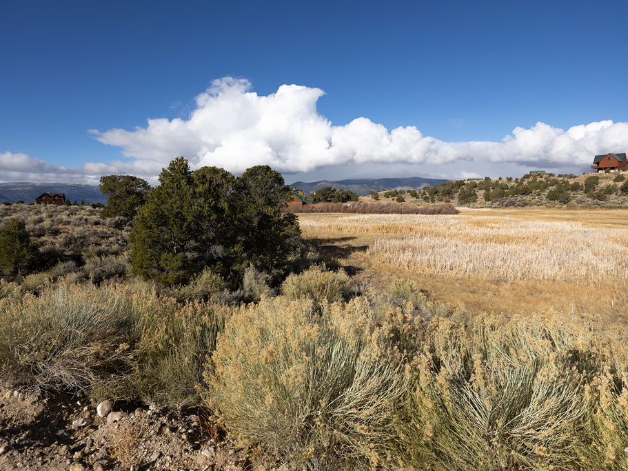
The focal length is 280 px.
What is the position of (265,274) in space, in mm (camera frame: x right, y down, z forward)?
(-1375, 1085, 7926)

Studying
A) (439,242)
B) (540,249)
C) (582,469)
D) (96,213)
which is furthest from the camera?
(96,213)

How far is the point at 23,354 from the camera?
2946mm

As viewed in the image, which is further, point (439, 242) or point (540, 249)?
point (439, 242)

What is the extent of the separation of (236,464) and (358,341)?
1.50 meters

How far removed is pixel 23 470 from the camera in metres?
2.10

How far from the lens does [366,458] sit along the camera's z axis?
88.9 inches

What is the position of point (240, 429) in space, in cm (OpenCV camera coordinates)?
(-60, 159, 231)

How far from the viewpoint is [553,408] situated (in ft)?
7.14

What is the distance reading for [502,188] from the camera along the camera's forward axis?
62143 mm

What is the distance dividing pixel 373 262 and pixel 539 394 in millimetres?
9710

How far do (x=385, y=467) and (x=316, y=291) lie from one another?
16.1 ft

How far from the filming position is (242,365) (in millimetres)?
2595

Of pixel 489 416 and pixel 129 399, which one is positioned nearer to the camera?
pixel 489 416

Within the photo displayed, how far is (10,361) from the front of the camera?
2.96 meters

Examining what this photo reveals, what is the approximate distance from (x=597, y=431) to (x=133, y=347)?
4.53m

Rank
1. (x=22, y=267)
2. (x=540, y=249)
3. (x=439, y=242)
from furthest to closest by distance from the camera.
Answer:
1. (x=439, y=242)
2. (x=540, y=249)
3. (x=22, y=267)

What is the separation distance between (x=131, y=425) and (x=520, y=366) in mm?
3628

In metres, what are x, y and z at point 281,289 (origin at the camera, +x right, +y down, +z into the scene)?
(-0.90, 1.47, 7.65)

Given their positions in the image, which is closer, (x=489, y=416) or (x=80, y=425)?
(x=489, y=416)

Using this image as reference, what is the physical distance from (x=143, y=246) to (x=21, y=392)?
4389mm

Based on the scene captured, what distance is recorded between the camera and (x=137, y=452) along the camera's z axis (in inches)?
92.7

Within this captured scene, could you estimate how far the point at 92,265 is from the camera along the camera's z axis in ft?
28.5
